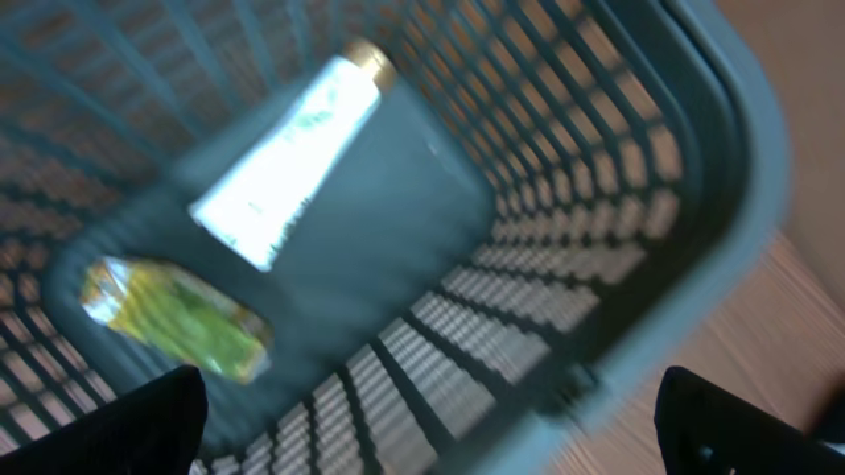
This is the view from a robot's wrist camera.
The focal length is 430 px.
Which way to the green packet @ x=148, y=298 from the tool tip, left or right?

left

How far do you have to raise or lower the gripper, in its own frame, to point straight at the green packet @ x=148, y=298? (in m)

down by 0.106 metres

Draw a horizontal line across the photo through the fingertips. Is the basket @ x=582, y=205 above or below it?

above

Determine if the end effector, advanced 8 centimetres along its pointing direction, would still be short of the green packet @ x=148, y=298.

yes

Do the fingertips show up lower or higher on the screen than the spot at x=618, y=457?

higher

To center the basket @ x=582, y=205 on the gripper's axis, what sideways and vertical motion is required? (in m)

right by 0.109 metres, down by 0.037 metres

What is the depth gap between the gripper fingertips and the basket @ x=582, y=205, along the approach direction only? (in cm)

20.5 centimetres

